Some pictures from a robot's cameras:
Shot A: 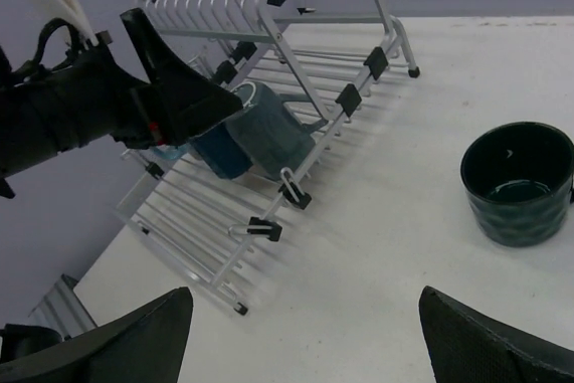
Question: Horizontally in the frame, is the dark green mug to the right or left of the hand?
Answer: right

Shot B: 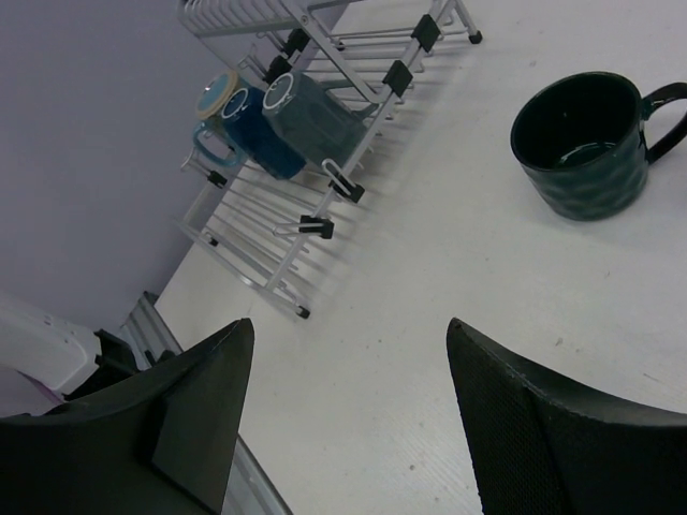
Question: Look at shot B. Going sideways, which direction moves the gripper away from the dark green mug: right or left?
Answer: left

